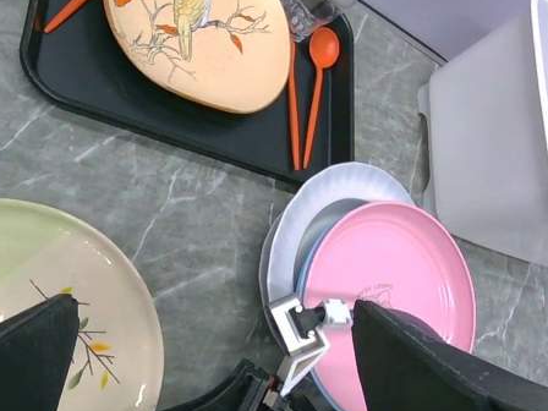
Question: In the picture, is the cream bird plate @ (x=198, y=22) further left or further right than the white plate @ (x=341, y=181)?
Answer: left

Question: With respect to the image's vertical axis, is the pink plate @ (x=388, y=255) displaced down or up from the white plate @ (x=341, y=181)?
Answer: down

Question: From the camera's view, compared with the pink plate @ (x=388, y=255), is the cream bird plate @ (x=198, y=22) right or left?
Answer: left

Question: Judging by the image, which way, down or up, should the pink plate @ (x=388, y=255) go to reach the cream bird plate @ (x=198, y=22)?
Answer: up

